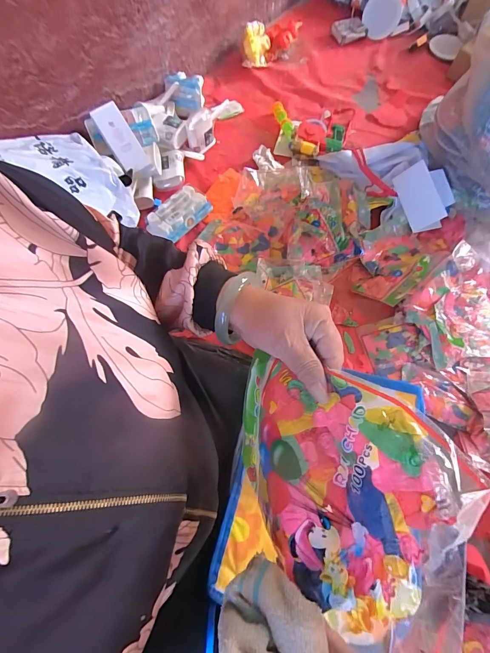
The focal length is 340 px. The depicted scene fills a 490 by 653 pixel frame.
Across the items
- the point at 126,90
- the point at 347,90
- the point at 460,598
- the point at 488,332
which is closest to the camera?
the point at 460,598

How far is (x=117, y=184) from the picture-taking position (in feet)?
3.102

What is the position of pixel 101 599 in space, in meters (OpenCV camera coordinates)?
(-0.085, 0.162, 0.200)

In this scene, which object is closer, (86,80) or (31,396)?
(31,396)

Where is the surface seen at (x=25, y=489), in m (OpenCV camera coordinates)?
(-0.122, 0.091, 0.186)

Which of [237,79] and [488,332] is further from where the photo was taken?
[237,79]

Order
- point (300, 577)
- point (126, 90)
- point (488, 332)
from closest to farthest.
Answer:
point (300, 577)
point (488, 332)
point (126, 90)

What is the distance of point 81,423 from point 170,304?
0.477ft

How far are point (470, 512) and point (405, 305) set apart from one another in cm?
76.0

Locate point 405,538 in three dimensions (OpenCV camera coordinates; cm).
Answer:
(10.0, 13.2, 20.8)

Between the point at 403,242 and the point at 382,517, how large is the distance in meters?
0.909

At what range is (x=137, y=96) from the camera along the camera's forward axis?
3.702ft

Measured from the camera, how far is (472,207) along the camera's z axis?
931mm

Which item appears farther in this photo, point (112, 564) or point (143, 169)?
point (143, 169)

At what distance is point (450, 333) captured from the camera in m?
0.843

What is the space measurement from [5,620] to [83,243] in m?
0.223

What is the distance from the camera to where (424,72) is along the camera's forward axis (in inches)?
49.08

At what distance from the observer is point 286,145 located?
1.122m

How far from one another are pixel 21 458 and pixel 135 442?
0.070 m

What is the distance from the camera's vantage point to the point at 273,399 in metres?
0.292

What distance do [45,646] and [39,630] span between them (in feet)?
0.040

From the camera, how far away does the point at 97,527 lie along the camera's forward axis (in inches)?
7.94

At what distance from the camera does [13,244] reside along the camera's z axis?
216mm
